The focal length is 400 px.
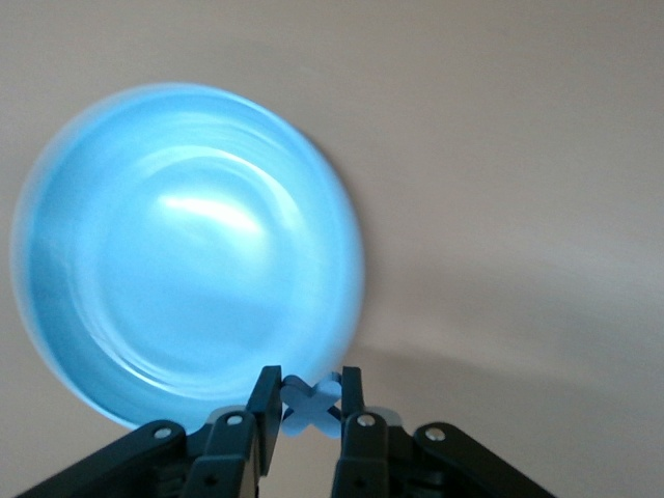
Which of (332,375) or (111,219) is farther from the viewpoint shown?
(111,219)

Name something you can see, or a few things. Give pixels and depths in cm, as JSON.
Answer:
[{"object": "blue plate", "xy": [187, 249], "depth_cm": 24.0}]

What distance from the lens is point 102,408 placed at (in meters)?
0.231

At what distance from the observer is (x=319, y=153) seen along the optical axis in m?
0.235

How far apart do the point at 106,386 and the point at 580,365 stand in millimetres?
276

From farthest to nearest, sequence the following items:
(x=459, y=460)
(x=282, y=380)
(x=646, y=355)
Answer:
(x=646, y=355)
(x=282, y=380)
(x=459, y=460)

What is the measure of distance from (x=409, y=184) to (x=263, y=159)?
8.4 cm

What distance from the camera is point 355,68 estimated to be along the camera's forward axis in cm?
23.1

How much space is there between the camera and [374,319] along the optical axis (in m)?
0.235

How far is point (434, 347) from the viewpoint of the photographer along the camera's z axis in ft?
0.762

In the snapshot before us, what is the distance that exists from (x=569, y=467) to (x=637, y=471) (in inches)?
1.40

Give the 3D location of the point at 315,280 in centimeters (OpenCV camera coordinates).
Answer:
(-1.1, 1.5, 22.9)

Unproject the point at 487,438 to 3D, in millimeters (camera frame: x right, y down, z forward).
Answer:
(88, 107, 231)

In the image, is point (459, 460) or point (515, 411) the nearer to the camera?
point (459, 460)

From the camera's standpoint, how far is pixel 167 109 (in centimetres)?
22.3

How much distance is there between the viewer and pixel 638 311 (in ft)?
0.721

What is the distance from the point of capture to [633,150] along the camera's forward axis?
0.711ft

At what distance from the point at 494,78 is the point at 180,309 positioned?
226 mm
